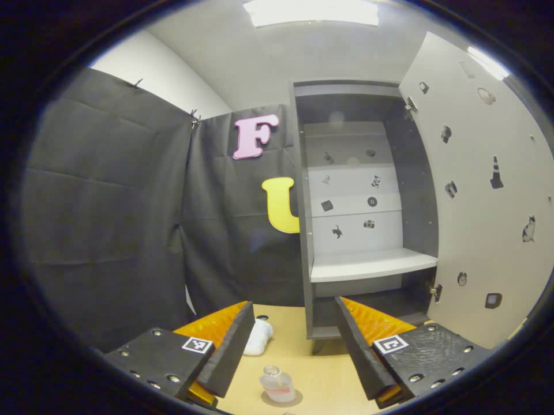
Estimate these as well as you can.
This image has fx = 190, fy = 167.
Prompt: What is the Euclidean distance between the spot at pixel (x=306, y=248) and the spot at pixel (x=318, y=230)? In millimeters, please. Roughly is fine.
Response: Measured in 3D, the distance from the spot at pixel (x=306, y=248) to the spot at pixel (x=318, y=230) is 313 mm.

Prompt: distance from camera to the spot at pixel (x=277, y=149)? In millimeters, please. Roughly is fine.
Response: The camera's distance to the spot at pixel (x=277, y=149) comes out to 1062 mm.

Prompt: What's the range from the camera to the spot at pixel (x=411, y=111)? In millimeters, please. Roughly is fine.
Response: In camera coordinates, the spot at pixel (x=411, y=111) has a depth of 383 mm.

